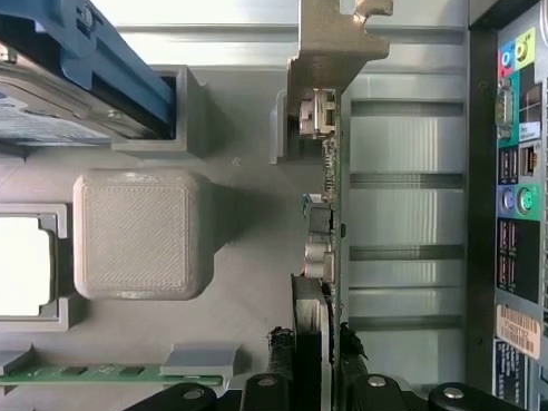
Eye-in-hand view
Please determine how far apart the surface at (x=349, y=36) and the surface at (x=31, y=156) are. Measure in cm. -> It comes to 19.2 cm.
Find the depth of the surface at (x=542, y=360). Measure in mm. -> It's roughly 181 mm from the lens.
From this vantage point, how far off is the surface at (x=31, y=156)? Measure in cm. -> 23.4 cm from the camera.
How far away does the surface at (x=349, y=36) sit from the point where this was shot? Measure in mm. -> Around 109 mm.
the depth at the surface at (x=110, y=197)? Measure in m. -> I'd say 0.096 m.
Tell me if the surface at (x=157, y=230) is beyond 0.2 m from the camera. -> Nope
